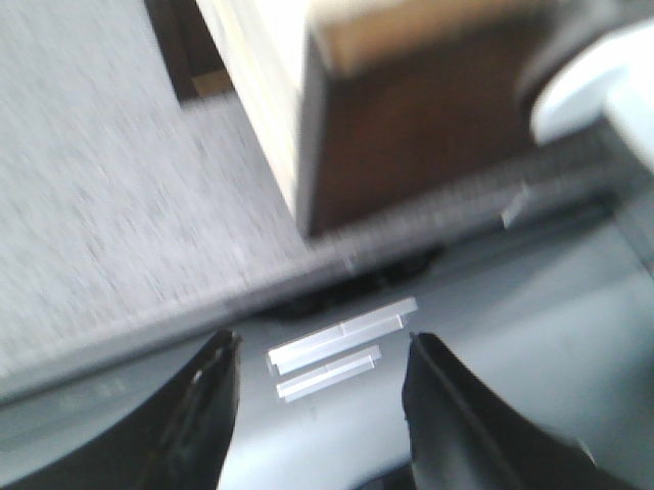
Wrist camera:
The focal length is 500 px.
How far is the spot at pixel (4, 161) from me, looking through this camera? The distance from the camera to the spot at pixel (4, 161) is 28.2 centimeters.
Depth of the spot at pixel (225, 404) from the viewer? Looking through the camera, the spot at pixel (225, 404) is about 9.6 centimeters away.
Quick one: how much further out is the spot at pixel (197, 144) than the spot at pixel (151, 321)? The difference in camera distance, the spot at pixel (197, 144) minus the spot at pixel (151, 321), is 4.4 centimeters.
